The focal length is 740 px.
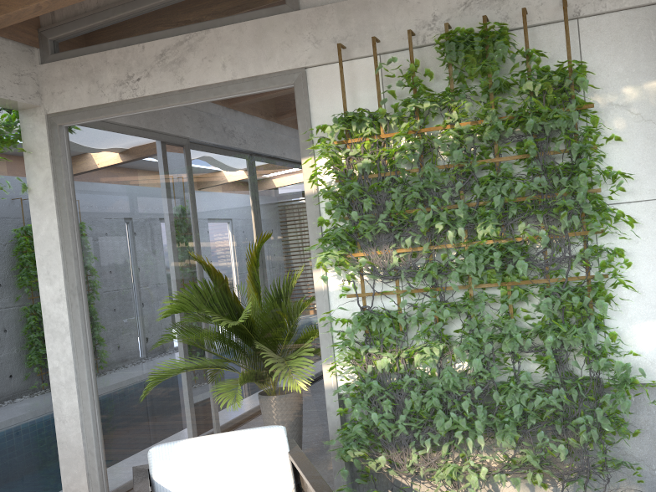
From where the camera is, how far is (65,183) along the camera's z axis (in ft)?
16.2

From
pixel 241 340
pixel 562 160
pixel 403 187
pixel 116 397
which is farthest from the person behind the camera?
pixel 116 397

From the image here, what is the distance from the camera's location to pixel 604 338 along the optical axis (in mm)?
3832

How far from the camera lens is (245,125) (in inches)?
178

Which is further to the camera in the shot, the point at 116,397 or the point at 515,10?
the point at 116,397

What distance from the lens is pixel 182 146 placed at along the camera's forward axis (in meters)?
4.66

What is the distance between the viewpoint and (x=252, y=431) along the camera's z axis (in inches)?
141

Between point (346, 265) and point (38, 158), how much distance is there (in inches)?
88.9

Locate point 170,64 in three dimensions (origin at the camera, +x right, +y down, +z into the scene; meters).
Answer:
(-0.96, -1.11, 4.60)

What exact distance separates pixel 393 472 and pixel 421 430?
29cm

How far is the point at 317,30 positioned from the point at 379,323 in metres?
1.70

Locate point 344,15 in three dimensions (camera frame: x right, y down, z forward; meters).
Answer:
(0.09, -1.29, 4.22)

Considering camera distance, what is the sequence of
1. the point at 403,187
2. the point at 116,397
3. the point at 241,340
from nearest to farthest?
the point at 403,187, the point at 241,340, the point at 116,397

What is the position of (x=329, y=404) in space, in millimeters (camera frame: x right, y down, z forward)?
(8, 935, 4341)

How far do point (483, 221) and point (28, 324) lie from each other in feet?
26.9

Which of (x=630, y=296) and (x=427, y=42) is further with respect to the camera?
(x=427, y=42)

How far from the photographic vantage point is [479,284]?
3.95 metres

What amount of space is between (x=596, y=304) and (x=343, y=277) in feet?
4.65

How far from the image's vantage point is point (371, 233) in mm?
4091

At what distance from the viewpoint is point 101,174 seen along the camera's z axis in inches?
192

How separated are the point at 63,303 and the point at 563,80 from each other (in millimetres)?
3393

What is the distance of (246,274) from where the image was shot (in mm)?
4539
